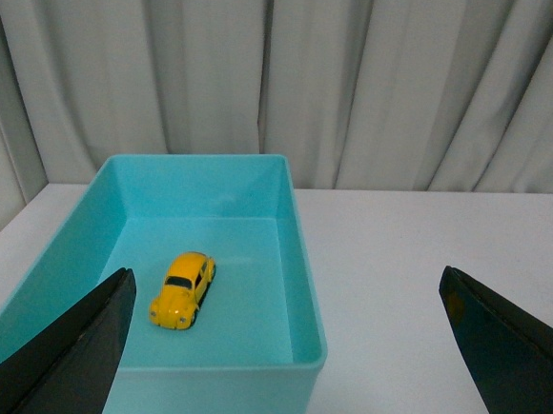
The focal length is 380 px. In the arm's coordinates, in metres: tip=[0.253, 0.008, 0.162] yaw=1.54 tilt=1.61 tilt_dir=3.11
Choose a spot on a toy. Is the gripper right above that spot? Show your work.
Toy: pixel (183, 288)
Where the gripper would land: below the image
Gap right in the image ≈ -0.068 m
Gap up in the image ≈ 0.208 m
Image right, in the arm's axes = (cos(yaw), sin(yaw)) = (cos(1.54), sin(1.54)) = (0.031, 1.000)
Image up, in the arm's axes = (-sin(yaw), cos(yaw)) = (-1.000, 0.031)
Move = gap right × image right + gap up × image up = -0.068 × (0.031, 1.000) + 0.208 × (-1.000, 0.031) = (-0.210, -0.062) m
Goal = tip + move = (0.253, 0.008) + (-0.210, -0.062) = (0.043, -0.054) m
Length of the move = √((-0.210)² + (-0.062)²) = 0.219 m
Lined up (within 0.02 m)? 0.219 ≥ 0.02, so no
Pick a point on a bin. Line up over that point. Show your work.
Bin: pixel (299, 271)
Where the gripper would land: below the image
Gap right in the image ≈ 0.039 m
Gap up in the image ≈ 0.179 m
Image right, in the arm's axes = (cos(yaw), sin(yaw)) = (cos(1.54), sin(1.54)) = (0.031, 1.000)
Image up, in the arm's axes = (-sin(yaw), cos(yaw)) = (-1.000, 0.031)
Move = gap right × image right + gap up × image up = 0.039 × (0.031, 1.000) + 0.179 × (-1.000, 0.031) = (-0.178, 0.045) m
Goal = tip + move = (0.253, 0.008) + (-0.178, 0.045) = (0.075, 0.053) m
Length of the move = √((-0.178)² + 0.045²) = 0.184 m
Lined up before moving (within 0.02 m)? 0.184 ≥ 0.02, so no
